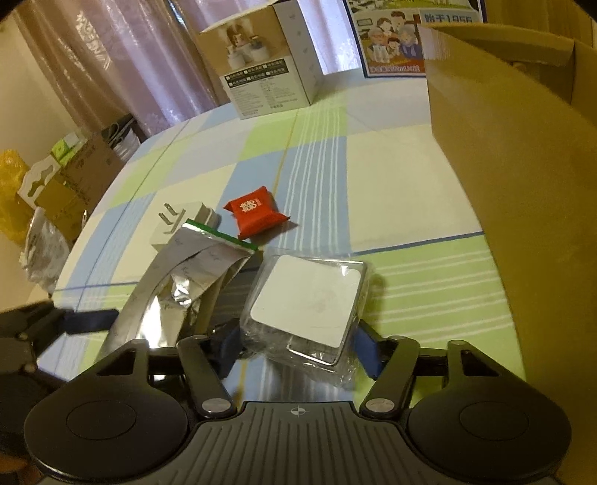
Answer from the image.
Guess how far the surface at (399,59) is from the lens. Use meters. 0.350 meters
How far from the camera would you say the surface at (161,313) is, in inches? 6.4 inches
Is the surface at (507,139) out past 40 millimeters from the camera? yes
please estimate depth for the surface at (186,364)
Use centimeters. 7.6 centimeters
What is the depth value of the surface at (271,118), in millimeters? 402 millimeters
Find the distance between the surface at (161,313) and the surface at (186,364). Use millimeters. 100 millimeters
